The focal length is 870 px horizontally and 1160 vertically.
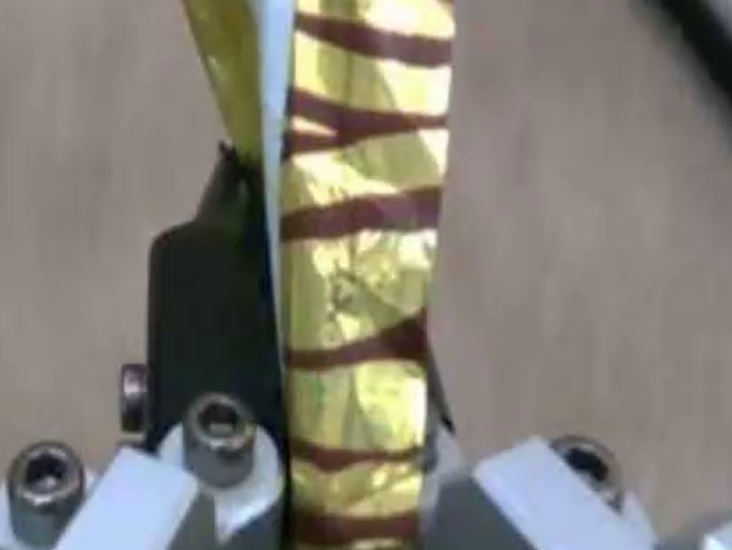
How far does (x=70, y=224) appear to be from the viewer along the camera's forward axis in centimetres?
45.0

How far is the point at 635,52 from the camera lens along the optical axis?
802mm

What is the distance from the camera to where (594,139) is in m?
0.716

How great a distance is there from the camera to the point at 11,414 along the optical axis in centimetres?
39.2

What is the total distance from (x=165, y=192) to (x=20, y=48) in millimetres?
108

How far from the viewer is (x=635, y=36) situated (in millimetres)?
810

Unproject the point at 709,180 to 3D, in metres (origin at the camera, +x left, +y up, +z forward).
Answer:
(-0.265, 0.059, 0.765)

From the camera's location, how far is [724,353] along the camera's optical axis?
67.4 cm

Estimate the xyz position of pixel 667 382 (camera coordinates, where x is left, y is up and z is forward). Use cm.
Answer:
(-19.1, -5.1, 63.0)

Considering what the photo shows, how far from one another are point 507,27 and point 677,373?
0.776 ft

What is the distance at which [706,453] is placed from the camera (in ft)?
2.023

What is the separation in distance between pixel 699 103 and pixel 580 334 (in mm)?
271

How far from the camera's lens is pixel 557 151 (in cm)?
68.7

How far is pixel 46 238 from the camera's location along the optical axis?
440 millimetres

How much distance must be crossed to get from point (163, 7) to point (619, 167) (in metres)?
0.364

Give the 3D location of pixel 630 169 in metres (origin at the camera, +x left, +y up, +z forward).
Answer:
(-0.195, 0.062, 0.722)
